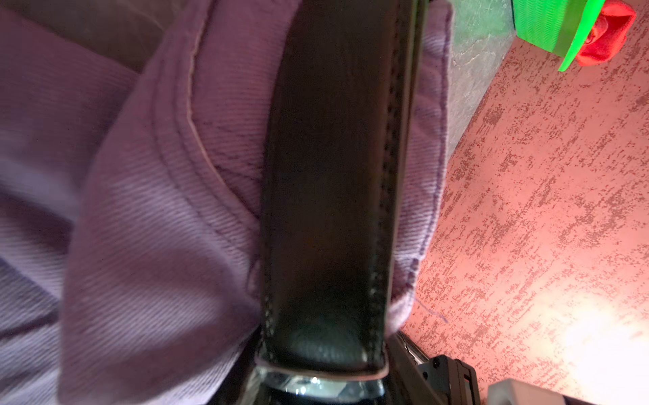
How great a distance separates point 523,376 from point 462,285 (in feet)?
0.802

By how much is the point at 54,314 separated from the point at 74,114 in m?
0.069

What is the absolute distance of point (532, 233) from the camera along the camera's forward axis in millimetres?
514

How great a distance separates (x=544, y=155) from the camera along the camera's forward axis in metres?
0.477

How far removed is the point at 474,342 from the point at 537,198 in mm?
408

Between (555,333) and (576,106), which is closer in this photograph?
(576,106)

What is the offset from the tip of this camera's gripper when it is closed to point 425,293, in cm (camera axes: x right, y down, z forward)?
(32.1, 22.0, 61.1)

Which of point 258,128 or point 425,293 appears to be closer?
point 258,128

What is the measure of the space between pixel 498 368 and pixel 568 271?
1.040 ft

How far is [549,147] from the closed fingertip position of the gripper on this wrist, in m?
0.621

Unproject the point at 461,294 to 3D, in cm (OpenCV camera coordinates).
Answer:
(39.1, 24.6, 63.8)

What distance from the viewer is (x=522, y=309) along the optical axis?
0.552 m

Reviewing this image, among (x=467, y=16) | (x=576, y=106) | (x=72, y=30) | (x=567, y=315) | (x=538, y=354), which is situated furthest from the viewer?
(x=538, y=354)

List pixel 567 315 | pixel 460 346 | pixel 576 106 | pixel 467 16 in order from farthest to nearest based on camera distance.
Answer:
pixel 460 346 > pixel 567 315 > pixel 576 106 > pixel 467 16

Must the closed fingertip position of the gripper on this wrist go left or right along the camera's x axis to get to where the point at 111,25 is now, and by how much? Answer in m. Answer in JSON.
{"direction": "left", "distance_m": 0.064}

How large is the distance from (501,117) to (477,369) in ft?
2.116

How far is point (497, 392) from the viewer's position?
0.413 ft

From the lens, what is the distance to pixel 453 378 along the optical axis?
17.5cm

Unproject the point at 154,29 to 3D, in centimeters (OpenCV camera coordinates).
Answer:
(-5.6, -5.4, 7.5)

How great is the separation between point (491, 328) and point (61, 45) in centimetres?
83.6

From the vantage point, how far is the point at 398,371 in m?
0.065

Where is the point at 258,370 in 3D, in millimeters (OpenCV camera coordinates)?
(-20, 48, 69)

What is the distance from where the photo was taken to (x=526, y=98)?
0.479 meters

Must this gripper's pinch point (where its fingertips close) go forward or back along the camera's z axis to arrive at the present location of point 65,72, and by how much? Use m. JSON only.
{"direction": "back", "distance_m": 0.027}

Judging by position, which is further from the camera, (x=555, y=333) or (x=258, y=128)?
(x=555, y=333)

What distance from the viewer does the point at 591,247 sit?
0.456 meters

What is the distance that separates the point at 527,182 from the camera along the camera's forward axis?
1.648 ft
